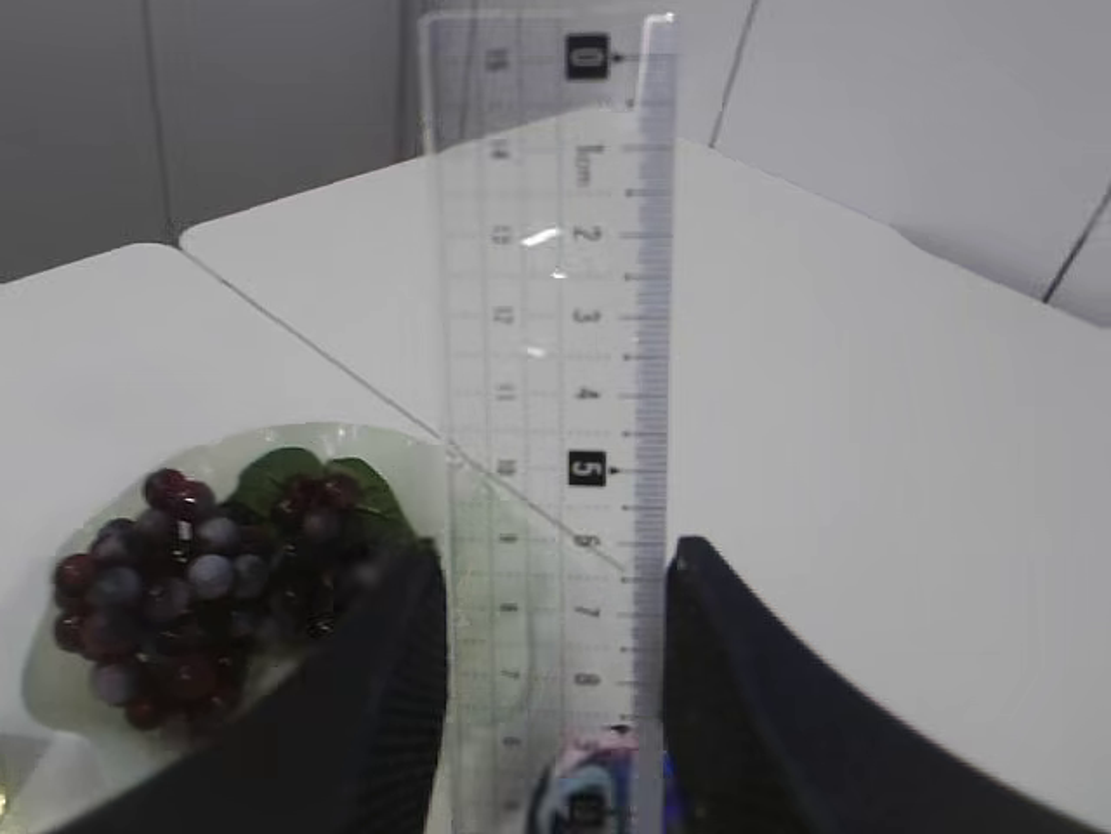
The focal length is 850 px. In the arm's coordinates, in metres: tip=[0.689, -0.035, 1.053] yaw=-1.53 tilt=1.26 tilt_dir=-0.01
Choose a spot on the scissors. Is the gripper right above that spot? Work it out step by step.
Scissors: at (582, 784)
Where the gripper would land: (550, 563)
Offset right in the image: about 0.007 m
Offset up in the image: about -0.022 m
Image right, in the arm's axes = (cos(yaw), sin(yaw)) = (cos(-1.53), sin(-1.53)) = (0.041, -0.999)
Image up, in the arm's axes = (-sin(yaw), cos(yaw)) = (0.999, 0.041)
Move = offset right * image right + offset up * image up = 0.007 * (0.041, -0.999) + (-0.022) * (0.999, 0.041) = (-0.022, -0.008) m
New position = tip + move = (0.689, -0.035) + (-0.022, -0.008) = (0.667, -0.043) m
Distance to move = sqrt((-0.022)^2 + (-0.008)^2) = 0.023 m
Lined up (within 0.02 m)? 0.023 >= 0.02, so no
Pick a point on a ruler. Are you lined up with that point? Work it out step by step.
Ruler: at (552, 400)
Where the gripper would land: (550, 563)
Offset right in the image: about -0.004 m
Offset up in the image: about 0.007 m
Image right, in the arm's axes = (cos(yaw), sin(yaw)) = (cos(-1.53), sin(-1.53)) = (0.041, -0.999)
Image up, in the arm's axes = (-sin(yaw), cos(yaw)) = (0.999, 0.041)
Move = offset right * image right + offset up * image up = -0.004 * (0.041, -0.999) + 0.007 * (0.999, 0.041) = (0.007, 0.004) m
New position = tip + move = (0.689, -0.035) + (0.007, 0.004) = (0.696, -0.031) m
Distance to move = sqrt(0.007^2 + 0.004^2) = 0.008 m
Lined up (within 0.02 m)? 0.008 < 0.02, so yes
